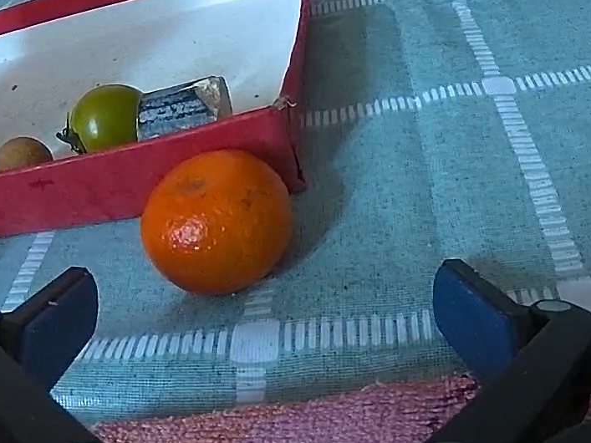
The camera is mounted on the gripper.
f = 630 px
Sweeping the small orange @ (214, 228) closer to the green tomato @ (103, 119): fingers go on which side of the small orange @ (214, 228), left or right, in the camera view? right
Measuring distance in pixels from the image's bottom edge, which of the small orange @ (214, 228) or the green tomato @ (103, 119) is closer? the small orange
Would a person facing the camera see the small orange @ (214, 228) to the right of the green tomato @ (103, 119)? no
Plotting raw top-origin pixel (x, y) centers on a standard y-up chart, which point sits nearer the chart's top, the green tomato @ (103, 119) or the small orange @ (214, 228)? the small orange
